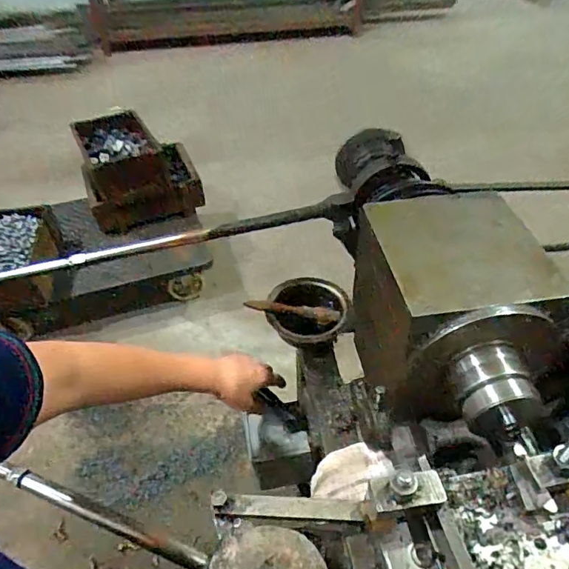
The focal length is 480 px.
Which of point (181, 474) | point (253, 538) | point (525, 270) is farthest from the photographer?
point (181, 474)

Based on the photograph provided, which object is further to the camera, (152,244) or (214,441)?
(214,441)

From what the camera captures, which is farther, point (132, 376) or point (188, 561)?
point (132, 376)

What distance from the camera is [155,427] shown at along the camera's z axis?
1498 mm

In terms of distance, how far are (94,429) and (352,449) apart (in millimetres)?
1135

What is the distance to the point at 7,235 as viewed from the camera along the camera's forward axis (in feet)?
5.173

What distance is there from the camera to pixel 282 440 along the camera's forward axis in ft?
2.361

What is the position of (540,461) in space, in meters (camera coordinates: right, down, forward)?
(0.203, 0.141, 0.372)

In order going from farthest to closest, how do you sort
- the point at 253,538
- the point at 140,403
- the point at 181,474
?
1. the point at 140,403
2. the point at 181,474
3. the point at 253,538

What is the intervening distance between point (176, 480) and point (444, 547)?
1.136m

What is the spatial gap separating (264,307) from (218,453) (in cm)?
79.5

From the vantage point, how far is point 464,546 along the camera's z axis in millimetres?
358

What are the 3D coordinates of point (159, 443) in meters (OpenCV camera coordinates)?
(-0.382, 0.489, 1.452)

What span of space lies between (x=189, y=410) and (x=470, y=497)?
1.288 metres

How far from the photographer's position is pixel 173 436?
1.474 metres

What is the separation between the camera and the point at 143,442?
1452mm

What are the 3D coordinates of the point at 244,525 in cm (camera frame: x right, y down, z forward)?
(-3.5, 21.1, 40.9)

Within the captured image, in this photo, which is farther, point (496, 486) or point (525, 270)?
point (525, 270)

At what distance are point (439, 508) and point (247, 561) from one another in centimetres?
16.3

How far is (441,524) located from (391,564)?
50 millimetres

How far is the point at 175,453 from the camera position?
141.8 cm

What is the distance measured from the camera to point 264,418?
2.430ft

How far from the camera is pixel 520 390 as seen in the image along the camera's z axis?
406 millimetres
